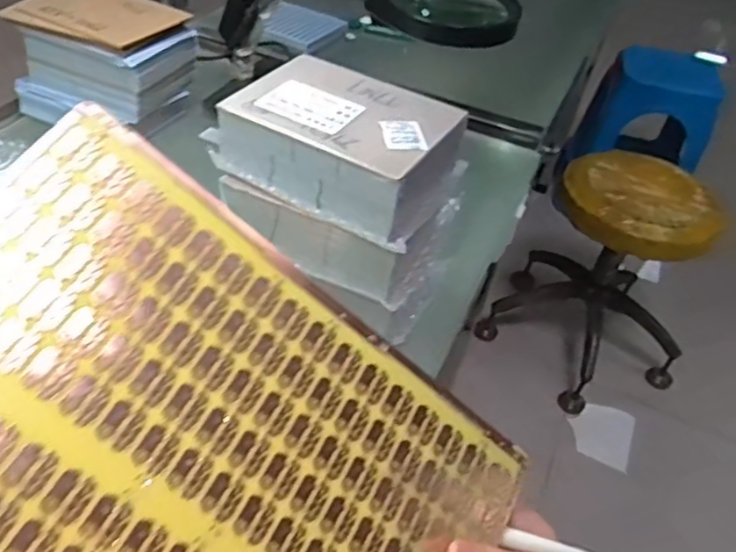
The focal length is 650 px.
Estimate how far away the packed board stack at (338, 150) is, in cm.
50.9
